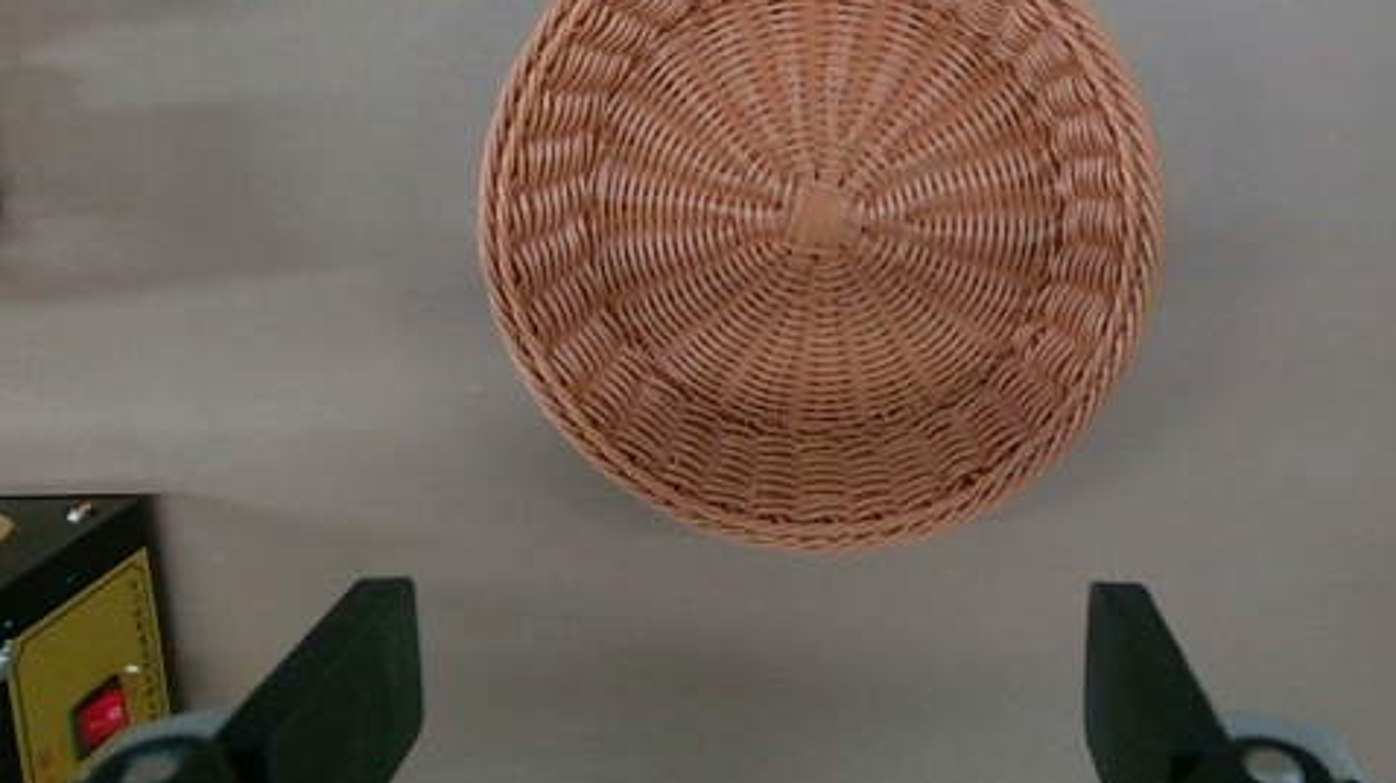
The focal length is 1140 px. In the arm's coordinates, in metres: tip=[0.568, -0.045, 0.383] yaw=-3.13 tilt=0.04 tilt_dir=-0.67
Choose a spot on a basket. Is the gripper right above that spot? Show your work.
Basket: at (819, 211)
Going straight down, the gripper lands at: (839, 235)
Offset right in the image: about -0.009 m
Offset up in the image: about 0.011 m
Image right, in the arm's axes = (cos(yaw), sin(yaw)) = (cos(-3.13), sin(-3.13)) = (-1.000, -0.012)
Image up, in the arm's axes = (-sin(yaw), cos(yaw)) = (0.012, -1.000)
Move = offset right * image right + offset up * image up = -0.009 * (-1.000, -0.012) + 0.011 * (0.012, -1.000) = (0.009, -0.011) m
Goal = tip + move = (0.568, -0.045) + (0.009, -0.011) = (0.577, -0.056) m
Length of the move = sqrt(0.009^2 + (-0.011)^2) = 0.014 m
Lined up (within 0.02 m)? 0.014 < 0.02, so yes
